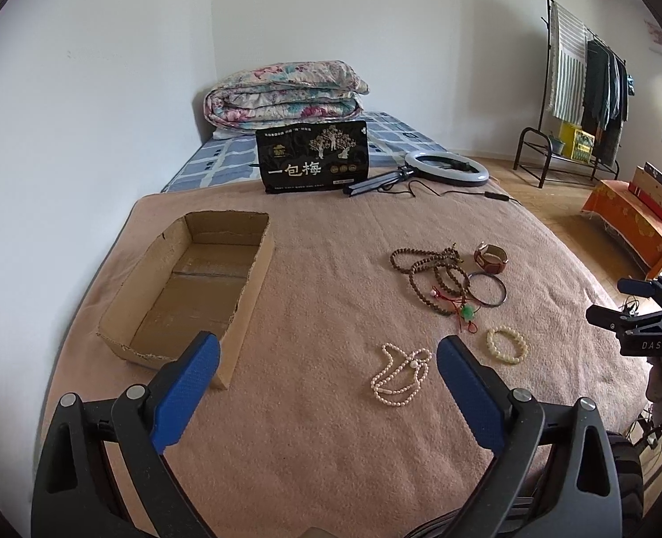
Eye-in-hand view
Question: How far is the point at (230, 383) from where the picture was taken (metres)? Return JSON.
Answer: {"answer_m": 0.267}

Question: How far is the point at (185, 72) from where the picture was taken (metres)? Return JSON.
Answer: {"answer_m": 0.793}

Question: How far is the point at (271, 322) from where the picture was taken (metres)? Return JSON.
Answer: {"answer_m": 0.331}

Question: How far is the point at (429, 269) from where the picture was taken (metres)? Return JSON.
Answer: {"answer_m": 0.397}

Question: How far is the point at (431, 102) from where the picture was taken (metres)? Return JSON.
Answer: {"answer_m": 1.545}

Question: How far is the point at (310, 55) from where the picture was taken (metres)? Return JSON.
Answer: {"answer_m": 1.258}

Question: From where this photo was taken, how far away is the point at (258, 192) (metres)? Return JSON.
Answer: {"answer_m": 0.601}

